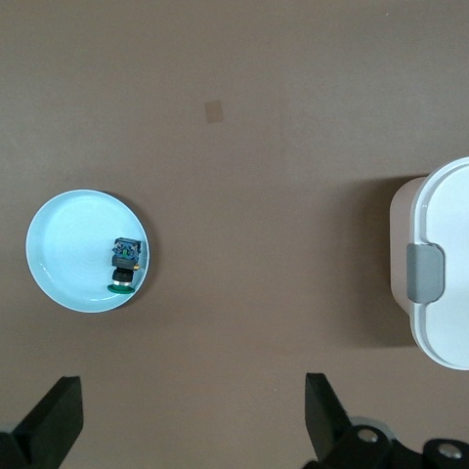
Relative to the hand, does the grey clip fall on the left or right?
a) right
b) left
a

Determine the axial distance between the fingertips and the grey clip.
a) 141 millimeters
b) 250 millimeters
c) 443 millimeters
b

